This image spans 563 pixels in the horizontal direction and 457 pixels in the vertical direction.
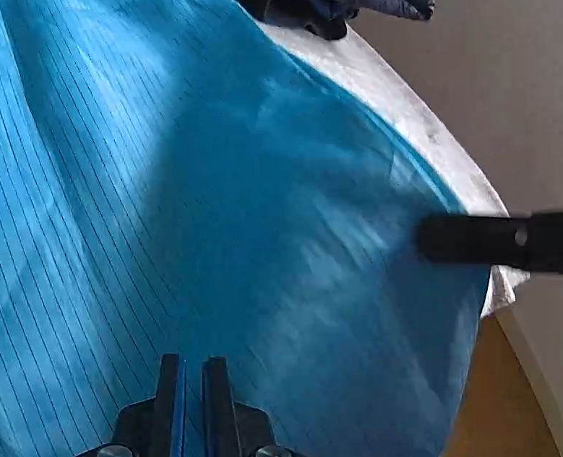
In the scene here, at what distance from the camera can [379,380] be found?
0.141 m

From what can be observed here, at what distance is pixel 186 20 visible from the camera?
0.898ft

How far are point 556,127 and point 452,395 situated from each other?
3.322 feet

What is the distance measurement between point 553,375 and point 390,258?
3.807ft

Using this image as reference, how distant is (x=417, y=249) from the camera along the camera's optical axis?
0.160 metres

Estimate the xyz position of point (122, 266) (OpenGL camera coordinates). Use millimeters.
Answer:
(-62, -14, -166)

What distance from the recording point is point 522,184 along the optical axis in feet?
3.227

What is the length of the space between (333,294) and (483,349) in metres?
0.994

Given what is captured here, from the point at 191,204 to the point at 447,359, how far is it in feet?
0.404

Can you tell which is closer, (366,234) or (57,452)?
(57,452)

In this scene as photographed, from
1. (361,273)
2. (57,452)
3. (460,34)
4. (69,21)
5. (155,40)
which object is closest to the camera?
(57,452)

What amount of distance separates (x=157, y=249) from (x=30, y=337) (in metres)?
0.064

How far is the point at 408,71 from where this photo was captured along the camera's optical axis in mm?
1105

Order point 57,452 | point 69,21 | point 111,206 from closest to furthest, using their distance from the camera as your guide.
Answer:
1. point 57,452
2. point 111,206
3. point 69,21

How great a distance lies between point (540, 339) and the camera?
3.329 feet

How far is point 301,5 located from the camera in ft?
1.462

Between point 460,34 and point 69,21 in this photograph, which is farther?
point 460,34

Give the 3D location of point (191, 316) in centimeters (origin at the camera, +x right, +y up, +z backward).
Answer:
(-3.4, -3.3, -16.3)

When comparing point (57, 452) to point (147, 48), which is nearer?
point (57, 452)

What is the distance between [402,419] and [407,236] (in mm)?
65

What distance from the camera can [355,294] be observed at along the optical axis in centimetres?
15.0

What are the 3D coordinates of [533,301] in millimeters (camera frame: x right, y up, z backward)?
(669, -172, -1020)

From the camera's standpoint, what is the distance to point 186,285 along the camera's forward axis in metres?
0.172
